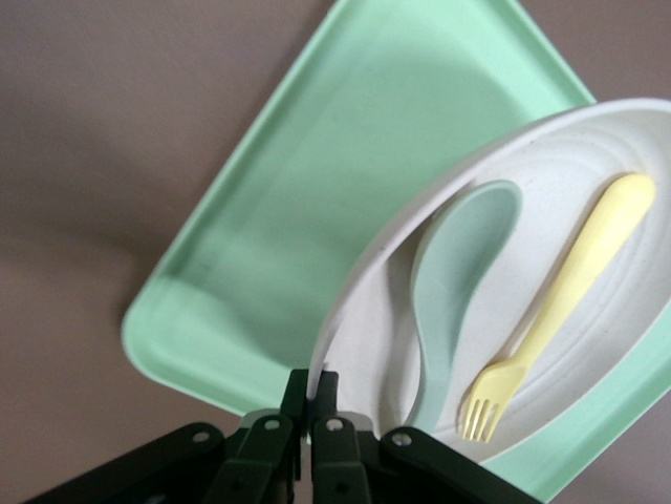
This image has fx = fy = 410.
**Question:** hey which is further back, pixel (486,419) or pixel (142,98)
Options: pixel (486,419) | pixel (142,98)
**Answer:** pixel (486,419)

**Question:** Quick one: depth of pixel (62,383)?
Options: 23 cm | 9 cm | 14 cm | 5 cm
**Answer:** 23 cm

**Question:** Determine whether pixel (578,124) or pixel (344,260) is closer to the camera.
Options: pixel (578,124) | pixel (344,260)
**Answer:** pixel (578,124)

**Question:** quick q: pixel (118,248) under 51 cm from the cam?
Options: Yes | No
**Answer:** Yes

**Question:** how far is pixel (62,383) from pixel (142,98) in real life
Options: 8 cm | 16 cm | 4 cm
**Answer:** 16 cm

